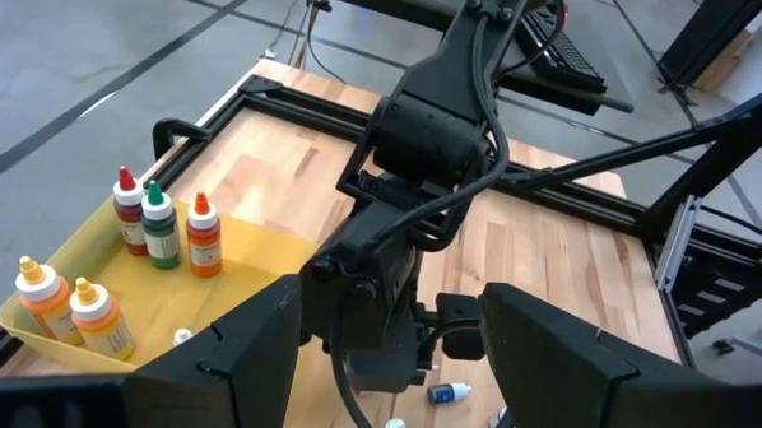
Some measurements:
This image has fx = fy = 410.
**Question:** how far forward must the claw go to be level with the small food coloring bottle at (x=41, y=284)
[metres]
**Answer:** 0.193 m

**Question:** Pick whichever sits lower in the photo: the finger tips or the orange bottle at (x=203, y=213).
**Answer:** the finger tips

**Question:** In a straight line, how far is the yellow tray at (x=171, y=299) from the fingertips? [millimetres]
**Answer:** 409 mm

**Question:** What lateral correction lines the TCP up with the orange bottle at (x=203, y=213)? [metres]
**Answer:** left 0.167 m

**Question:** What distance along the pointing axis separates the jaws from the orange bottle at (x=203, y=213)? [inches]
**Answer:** 11.7 in

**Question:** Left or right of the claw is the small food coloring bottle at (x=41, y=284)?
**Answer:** left

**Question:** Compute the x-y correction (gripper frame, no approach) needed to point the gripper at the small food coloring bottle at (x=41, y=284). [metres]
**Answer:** left 0.264 m, then down 0.103 m

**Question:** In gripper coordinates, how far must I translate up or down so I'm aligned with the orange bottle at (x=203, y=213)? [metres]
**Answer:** down 0.078 m

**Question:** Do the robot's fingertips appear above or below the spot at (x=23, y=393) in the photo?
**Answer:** above

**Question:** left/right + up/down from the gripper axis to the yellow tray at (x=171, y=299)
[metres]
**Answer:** left 0.216 m, then down 0.178 m

